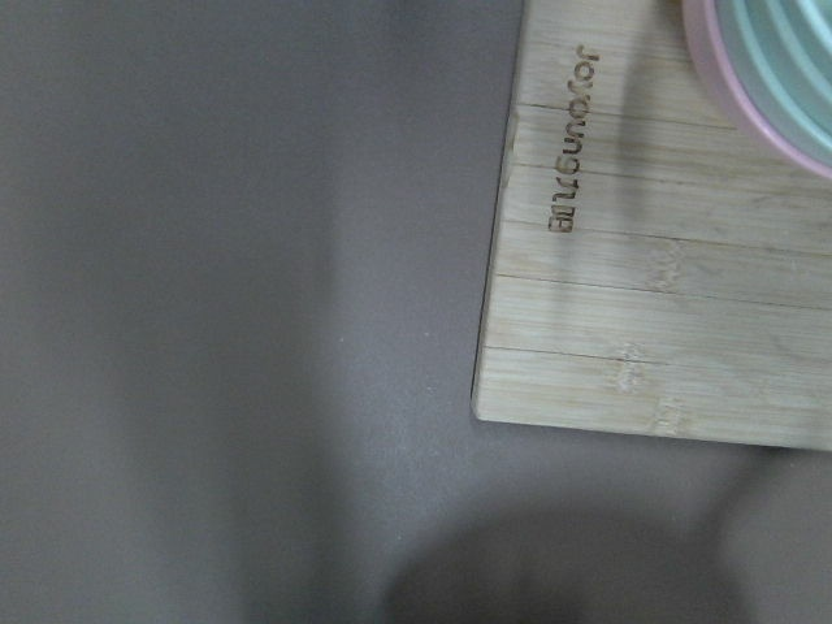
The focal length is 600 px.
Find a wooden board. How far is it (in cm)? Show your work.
Position in the image: (671, 317)
Edges: (651, 433), (684, 43)
Size in pixels = sqrt((684 - 651)^2 + (433 - 43)^2) = 391 px
Real size: about 16.1 cm
Distance from the camera = focal length * real size / size in pixels = 600 * 16.1 / 391 = 24.7 cm
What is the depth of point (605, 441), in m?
0.284
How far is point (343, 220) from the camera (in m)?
0.260
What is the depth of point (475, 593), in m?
0.300
